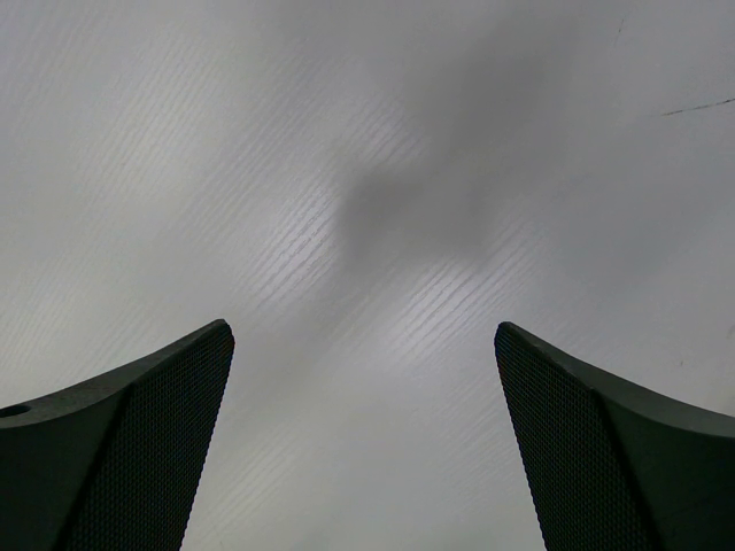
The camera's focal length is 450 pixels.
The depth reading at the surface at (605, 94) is 197mm.
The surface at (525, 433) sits 123mm from the camera.
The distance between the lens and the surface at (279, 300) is 245mm.
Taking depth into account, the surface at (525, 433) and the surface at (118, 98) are 235mm apart.
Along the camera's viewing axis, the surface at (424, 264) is 229mm out.
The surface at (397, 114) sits 209mm from the camera.
